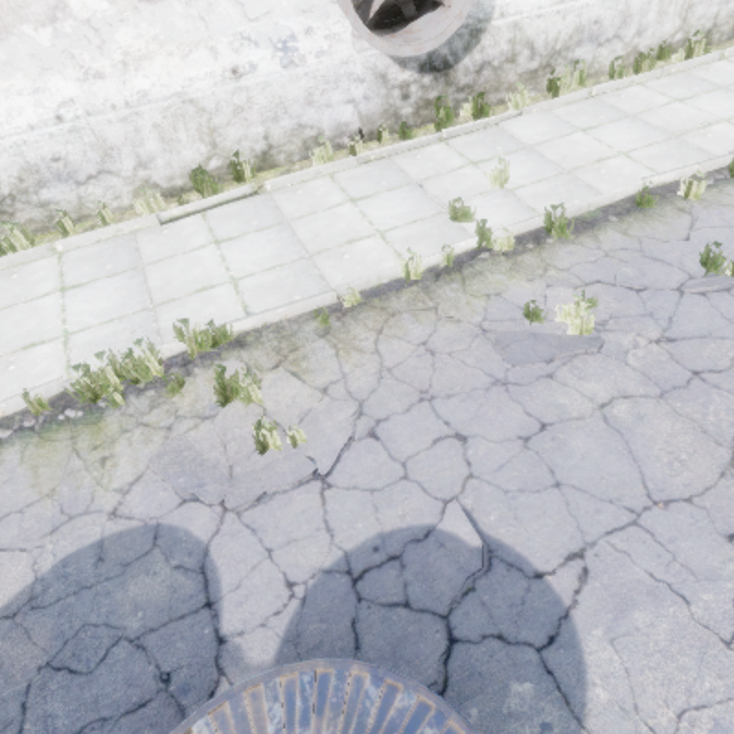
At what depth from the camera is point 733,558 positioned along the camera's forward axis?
4097 mm

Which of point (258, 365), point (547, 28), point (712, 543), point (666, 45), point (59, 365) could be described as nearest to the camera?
point (712, 543)

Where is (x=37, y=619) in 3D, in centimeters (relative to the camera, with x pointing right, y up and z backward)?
(-246, -191, -463)

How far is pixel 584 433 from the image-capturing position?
510cm

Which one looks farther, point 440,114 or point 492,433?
point 440,114

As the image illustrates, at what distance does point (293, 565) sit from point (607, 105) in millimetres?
9300

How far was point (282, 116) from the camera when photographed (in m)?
9.22

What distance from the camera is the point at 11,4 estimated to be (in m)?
7.35

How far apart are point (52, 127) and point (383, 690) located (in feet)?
27.2

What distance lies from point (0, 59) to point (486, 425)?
24.1 ft

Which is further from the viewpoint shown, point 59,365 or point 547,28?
point 547,28

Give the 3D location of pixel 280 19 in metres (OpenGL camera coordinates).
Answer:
(-1.17, 4.83, -8.41)

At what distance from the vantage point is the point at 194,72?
8440 mm

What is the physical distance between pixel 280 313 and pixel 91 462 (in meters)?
2.44

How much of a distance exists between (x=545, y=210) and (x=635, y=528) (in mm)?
4224

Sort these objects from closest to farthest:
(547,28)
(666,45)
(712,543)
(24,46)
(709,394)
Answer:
(712,543), (709,394), (24,46), (547,28), (666,45)

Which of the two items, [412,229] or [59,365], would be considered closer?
[59,365]

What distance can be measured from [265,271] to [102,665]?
472 cm

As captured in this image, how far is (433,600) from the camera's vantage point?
4236mm

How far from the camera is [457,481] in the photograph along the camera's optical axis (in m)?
4.94

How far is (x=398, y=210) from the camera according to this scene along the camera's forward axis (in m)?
8.26

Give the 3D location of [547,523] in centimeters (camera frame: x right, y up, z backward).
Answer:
(144, -124, -453)

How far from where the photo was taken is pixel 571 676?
3.73 metres
